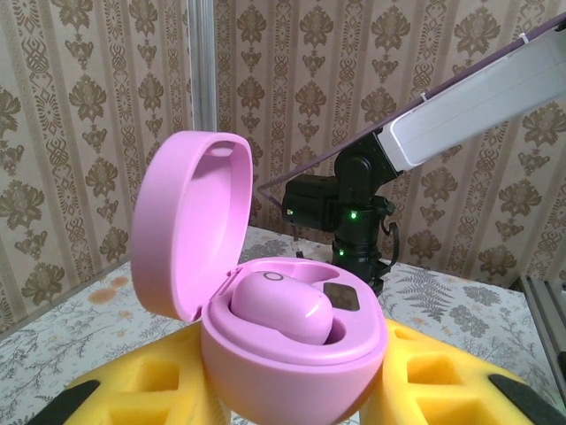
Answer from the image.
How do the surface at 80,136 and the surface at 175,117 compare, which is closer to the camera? The surface at 80,136.
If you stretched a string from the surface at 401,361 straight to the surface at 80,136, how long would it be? 62.5 cm.
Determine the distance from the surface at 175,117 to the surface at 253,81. 18.9 cm.
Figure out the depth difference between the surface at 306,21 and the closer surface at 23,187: 17.5 cm.
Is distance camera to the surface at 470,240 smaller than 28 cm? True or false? False.
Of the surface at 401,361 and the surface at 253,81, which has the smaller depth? The surface at 401,361.
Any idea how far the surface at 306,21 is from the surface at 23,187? 56.5 cm.
